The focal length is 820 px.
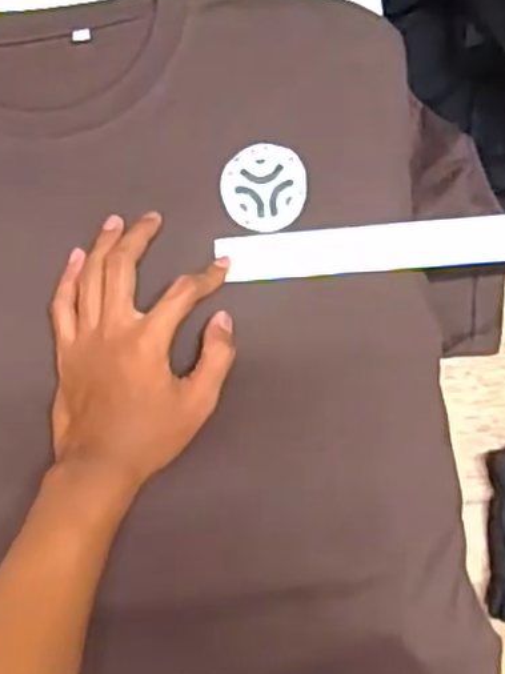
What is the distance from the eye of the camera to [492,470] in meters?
0.633

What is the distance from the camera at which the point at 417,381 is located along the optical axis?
1.868ft

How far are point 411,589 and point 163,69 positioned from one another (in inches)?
15.06

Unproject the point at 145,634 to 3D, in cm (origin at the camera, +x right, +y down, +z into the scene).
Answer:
(-7.0, 19.6, 53.4)

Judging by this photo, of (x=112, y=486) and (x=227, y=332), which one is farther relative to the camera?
(x=227, y=332)

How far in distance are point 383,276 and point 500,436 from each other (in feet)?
0.583

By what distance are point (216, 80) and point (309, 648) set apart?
383 millimetres

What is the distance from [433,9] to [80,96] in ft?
0.903

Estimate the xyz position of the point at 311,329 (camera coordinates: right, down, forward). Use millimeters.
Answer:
(38, -5, 551)

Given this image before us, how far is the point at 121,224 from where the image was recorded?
1.783ft

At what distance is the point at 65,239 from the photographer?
1.796 feet

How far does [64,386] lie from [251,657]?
0.218 meters

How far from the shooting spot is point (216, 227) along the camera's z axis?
1.810 feet

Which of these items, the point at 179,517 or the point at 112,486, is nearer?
the point at 112,486

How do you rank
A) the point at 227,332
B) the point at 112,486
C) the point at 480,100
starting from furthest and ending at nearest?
1. the point at 480,100
2. the point at 227,332
3. the point at 112,486

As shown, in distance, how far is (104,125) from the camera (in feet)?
1.818

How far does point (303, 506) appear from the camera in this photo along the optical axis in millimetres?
543

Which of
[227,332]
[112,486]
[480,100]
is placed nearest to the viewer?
[112,486]

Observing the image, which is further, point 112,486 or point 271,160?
point 271,160

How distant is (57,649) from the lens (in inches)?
15.58

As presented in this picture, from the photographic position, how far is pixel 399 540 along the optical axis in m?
0.547

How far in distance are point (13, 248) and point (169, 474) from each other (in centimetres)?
18.6

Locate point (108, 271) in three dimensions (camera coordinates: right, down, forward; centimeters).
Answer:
(-9.0, -4.1, 50.8)
